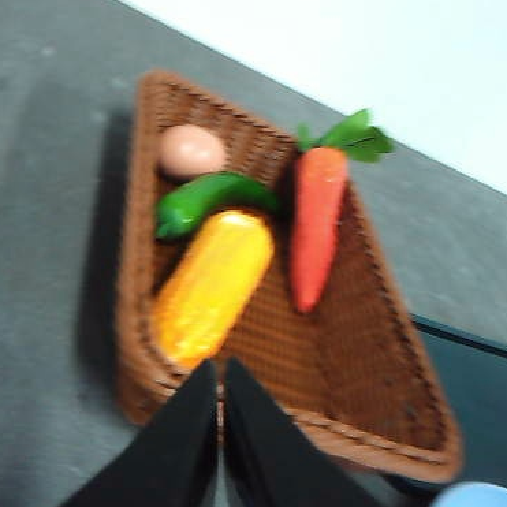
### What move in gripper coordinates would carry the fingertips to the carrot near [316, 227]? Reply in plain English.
Using the gripper's own axes, the move from the fingertips to the carrot near [316, 227] is 69 mm to the right, 89 mm down and 319 mm forward.

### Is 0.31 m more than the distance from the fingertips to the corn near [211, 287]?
Yes.

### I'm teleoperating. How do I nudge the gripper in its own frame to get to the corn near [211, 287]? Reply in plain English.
The fingertips will meet the corn near [211, 287] after a gripper-frame move of 6 mm to the left, 74 mm down and 189 mm forward.

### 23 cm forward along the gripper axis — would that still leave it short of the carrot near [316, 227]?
Yes.

